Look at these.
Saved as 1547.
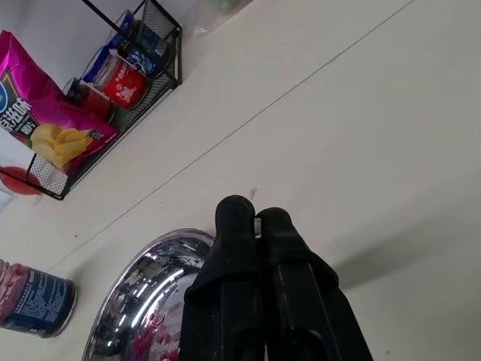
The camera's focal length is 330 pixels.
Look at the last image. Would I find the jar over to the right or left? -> Left.
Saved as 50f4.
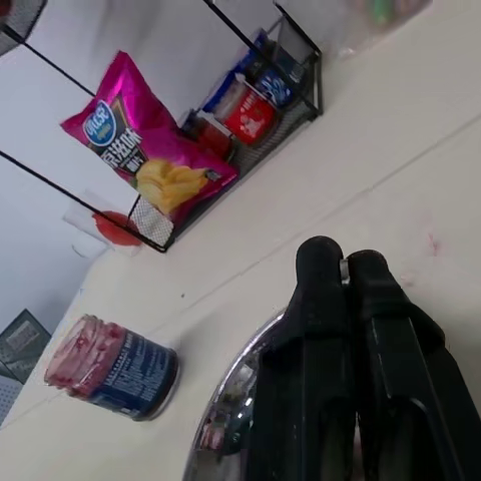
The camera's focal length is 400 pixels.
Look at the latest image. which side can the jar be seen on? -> Left.
